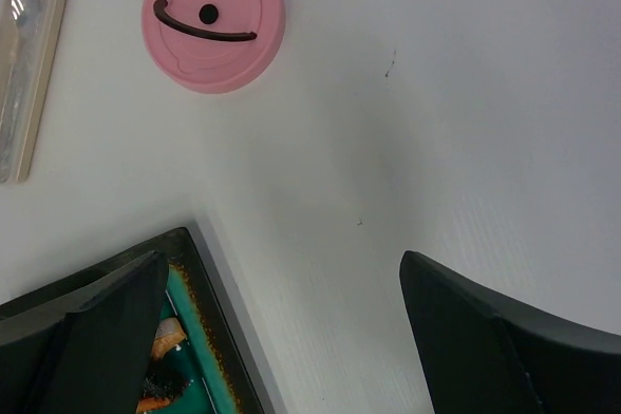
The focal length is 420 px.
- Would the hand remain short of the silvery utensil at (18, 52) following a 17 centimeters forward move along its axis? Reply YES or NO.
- YES.
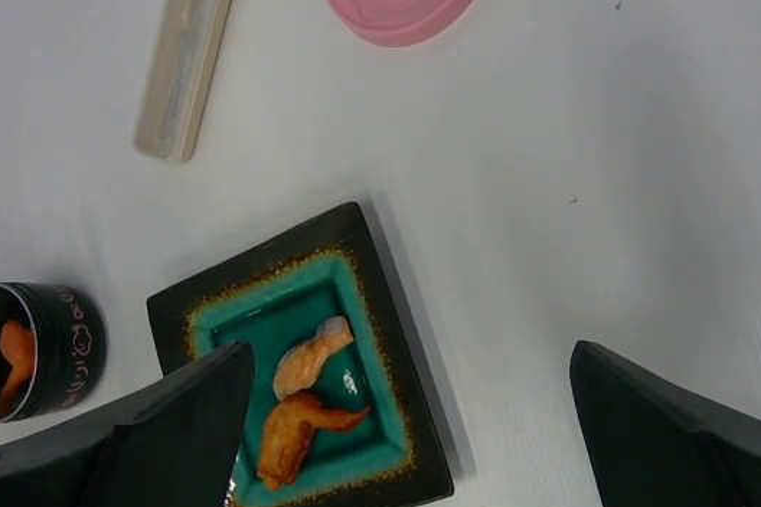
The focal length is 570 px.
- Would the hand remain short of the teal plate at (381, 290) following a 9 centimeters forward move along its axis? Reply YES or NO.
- YES.
